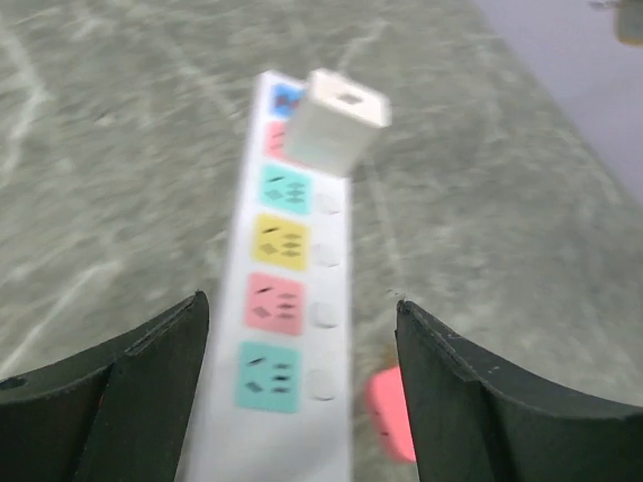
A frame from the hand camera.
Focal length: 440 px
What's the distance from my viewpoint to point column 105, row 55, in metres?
Its depth is about 0.326 metres.
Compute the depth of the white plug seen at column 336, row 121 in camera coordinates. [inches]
Roughly 11.0 inches.
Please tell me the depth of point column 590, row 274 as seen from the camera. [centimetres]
Its depth is about 46.0 centimetres.
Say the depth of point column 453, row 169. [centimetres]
Estimated at 44.5 centimetres.
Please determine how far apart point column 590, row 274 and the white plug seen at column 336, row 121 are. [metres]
Approximately 0.347 metres.
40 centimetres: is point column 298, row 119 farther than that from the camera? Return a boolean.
False
